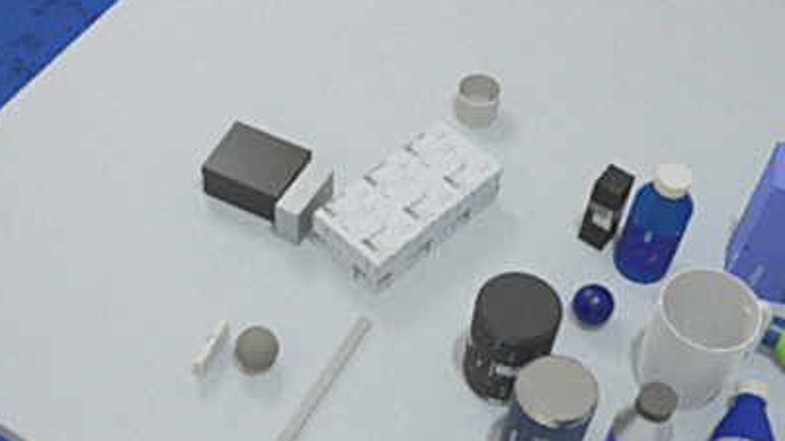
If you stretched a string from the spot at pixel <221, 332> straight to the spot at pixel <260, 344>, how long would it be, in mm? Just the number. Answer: 44
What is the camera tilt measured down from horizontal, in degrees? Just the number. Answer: 52
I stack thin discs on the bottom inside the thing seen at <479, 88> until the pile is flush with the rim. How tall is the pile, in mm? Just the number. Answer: 32
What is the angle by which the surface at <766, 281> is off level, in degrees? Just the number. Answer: 90
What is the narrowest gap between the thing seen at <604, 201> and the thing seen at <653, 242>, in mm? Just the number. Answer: 9
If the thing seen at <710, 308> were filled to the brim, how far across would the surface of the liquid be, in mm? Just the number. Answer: 81
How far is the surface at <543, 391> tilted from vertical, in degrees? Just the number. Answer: 90
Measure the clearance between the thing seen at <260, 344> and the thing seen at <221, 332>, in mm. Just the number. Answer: 15
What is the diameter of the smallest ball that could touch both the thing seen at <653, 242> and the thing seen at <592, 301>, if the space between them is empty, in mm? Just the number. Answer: 40
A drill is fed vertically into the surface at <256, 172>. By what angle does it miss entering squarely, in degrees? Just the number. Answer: 0
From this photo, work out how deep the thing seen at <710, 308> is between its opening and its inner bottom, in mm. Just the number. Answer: 110
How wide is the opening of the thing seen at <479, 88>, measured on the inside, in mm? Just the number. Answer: 44
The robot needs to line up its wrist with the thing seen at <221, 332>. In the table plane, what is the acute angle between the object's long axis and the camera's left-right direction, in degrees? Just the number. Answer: 67
